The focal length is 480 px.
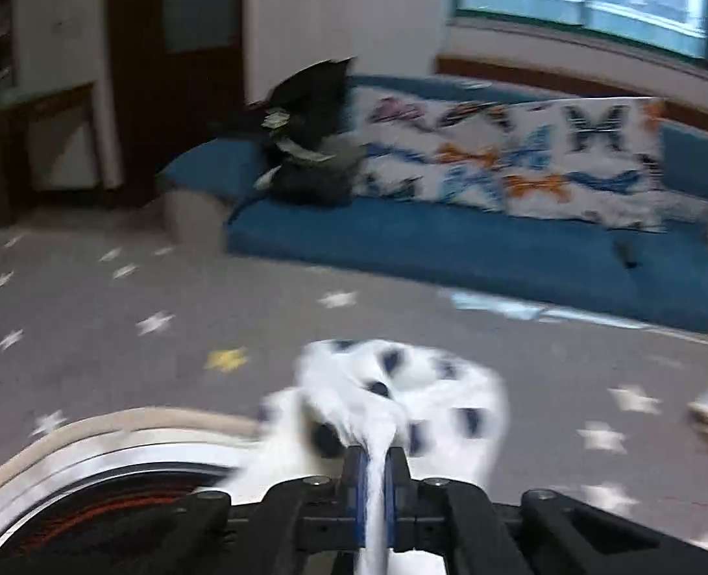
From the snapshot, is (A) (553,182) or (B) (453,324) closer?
(B) (453,324)

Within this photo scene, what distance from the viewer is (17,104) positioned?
5.842 ft

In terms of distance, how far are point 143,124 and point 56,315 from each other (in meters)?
2.428

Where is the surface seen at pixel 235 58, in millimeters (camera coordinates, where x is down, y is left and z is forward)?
(-1049, 534, 1979)

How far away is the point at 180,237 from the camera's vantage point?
140.3 cm

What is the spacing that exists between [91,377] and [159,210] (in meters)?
2.398

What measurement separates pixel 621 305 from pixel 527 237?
34.9cm

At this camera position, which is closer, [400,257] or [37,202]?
[400,257]

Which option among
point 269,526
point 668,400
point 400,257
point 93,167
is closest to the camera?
point 269,526

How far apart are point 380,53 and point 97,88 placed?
1.541 meters

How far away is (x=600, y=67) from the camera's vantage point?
1.972 meters

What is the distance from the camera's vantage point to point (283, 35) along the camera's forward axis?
1.887 metres

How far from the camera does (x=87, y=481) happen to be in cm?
22.6

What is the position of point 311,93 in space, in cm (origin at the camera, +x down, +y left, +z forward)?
(-73.1, 16.0, 171.8)

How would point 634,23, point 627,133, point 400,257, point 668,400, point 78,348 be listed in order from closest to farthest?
point 668,400 < point 78,348 < point 400,257 < point 627,133 < point 634,23

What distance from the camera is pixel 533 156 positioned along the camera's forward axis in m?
1.557

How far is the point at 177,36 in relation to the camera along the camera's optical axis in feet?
7.337

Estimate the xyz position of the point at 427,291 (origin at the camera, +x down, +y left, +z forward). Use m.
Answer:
(0.003, -0.061, 0.400)

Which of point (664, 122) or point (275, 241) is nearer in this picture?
point (275, 241)

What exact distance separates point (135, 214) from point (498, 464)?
8.604 feet

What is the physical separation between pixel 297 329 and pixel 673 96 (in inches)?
96.41

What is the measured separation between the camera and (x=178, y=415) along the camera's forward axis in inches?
10.79

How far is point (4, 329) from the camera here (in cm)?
35.2
